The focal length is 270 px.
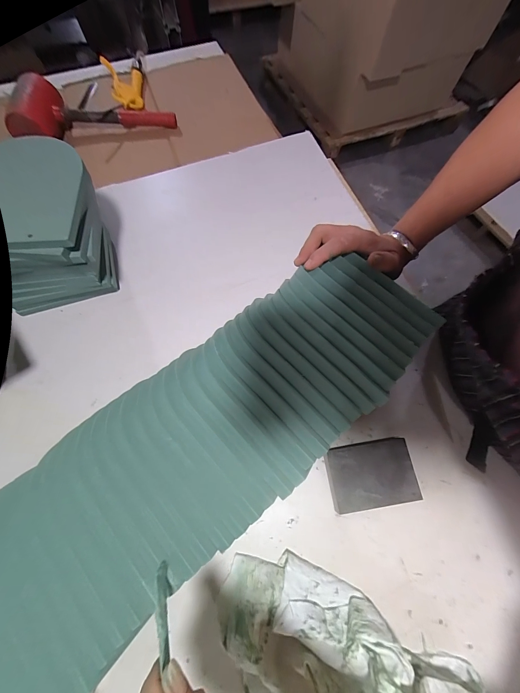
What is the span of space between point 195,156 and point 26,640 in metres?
1.295

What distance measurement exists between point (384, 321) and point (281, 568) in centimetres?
29.5

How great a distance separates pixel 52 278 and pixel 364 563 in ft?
1.737

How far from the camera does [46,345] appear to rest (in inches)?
15.56

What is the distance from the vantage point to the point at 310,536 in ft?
1.034

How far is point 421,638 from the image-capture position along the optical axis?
28.4 cm

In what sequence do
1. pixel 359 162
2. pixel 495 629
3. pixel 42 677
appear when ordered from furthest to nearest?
1. pixel 359 162
2. pixel 495 629
3. pixel 42 677

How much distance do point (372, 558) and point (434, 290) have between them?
177.6 centimetres

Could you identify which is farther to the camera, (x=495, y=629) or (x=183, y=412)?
(x=495, y=629)

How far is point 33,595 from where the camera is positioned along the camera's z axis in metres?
0.200

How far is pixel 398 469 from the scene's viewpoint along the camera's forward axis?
0.315 metres

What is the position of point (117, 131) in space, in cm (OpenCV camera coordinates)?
(-31.6, -47.5, 59.1)

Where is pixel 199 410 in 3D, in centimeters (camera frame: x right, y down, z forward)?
(-5.5, 5.8, 24.2)

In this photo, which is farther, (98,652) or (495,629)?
(495,629)

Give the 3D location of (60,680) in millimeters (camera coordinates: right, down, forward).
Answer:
(-135, 226, 180)

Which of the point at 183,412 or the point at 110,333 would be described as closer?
the point at 183,412

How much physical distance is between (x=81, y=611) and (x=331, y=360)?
28.1 cm

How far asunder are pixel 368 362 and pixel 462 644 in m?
0.318

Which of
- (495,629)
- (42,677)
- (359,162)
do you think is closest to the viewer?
(42,677)

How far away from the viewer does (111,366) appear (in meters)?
0.385

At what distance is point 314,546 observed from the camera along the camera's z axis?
312 mm

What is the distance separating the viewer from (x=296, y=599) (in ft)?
0.917

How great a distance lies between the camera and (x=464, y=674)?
0.271m
